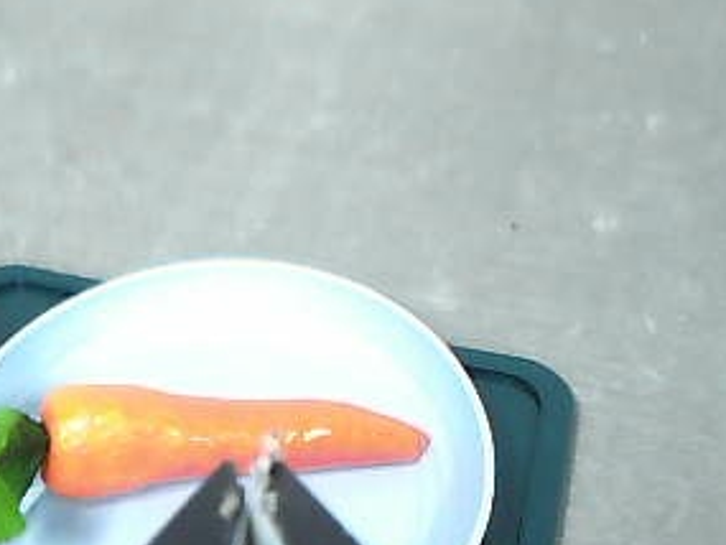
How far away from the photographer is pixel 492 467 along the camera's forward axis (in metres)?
0.396

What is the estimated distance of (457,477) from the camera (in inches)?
16.08

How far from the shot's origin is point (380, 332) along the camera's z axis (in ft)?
1.473

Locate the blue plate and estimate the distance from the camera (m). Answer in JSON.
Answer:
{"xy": [383, 362], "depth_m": 0.445}

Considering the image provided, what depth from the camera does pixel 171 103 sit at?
23.82 inches

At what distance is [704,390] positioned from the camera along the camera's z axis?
0.465 metres

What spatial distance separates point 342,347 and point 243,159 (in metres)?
0.155

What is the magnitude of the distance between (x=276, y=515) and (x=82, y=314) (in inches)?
13.92

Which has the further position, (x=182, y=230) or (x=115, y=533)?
(x=182, y=230)

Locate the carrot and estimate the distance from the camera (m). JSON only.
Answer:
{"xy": [230, 434], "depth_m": 0.401}

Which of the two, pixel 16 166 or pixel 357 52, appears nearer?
pixel 16 166

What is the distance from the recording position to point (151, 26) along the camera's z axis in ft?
2.158

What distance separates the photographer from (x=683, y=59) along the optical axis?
63.2cm

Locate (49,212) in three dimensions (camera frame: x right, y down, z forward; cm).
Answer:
(-15.0, -2.9, 53.9)

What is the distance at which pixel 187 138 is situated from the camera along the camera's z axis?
0.581m

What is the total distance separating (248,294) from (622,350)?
0.154 meters

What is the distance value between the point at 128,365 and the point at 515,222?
0.194 m

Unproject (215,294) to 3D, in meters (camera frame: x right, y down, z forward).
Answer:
(-0.060, 0.009, 0.464)

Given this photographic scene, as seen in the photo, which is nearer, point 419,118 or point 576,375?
point 576,375
